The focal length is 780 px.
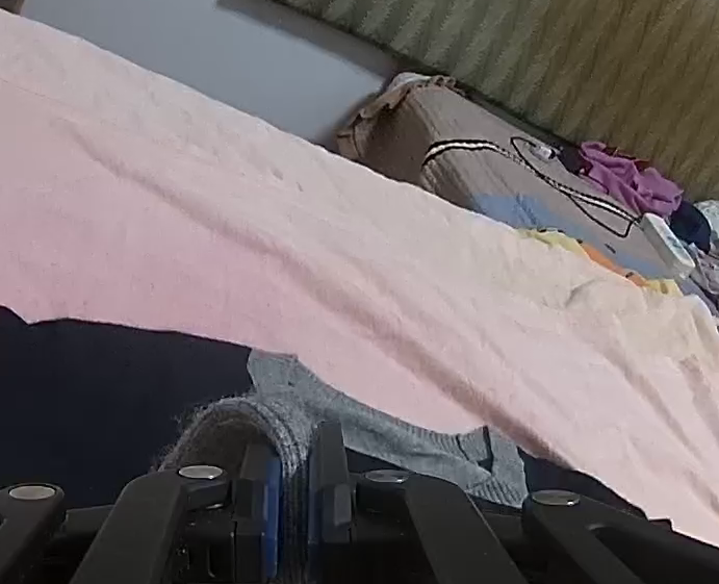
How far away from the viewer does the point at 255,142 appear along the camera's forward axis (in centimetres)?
77.6

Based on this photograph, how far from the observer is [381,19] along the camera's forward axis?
1.555m

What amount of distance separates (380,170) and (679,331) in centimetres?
70.8

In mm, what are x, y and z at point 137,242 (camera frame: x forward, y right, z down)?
(525, -153, -34)

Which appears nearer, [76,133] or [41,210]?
[41,210]

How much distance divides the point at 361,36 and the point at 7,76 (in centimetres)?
106.3

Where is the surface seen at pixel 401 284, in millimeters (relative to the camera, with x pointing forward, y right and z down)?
(672, 36, -6)

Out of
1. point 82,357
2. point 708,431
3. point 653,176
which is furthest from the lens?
point 653,176

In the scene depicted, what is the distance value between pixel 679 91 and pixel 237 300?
5.220 feet

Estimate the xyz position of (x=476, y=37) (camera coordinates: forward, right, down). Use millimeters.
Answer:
(1615, 258, -546)

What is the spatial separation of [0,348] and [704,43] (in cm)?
179.6

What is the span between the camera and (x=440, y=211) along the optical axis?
2.936 ft

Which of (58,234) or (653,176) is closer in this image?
(58,234)

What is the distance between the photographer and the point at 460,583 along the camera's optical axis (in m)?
0.075

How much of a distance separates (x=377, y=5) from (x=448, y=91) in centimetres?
23.3

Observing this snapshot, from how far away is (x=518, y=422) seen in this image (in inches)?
23.38

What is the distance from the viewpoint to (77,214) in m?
0.512

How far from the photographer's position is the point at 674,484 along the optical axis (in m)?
0.632

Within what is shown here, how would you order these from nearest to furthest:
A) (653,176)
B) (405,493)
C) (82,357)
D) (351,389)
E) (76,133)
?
(405,493), (82,357), (351,389), (76,133), (653,176)

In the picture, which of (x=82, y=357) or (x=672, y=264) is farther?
(x=672, y=264)

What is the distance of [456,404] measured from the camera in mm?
580

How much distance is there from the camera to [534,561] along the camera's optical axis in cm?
8.8

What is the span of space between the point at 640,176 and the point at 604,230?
481mm
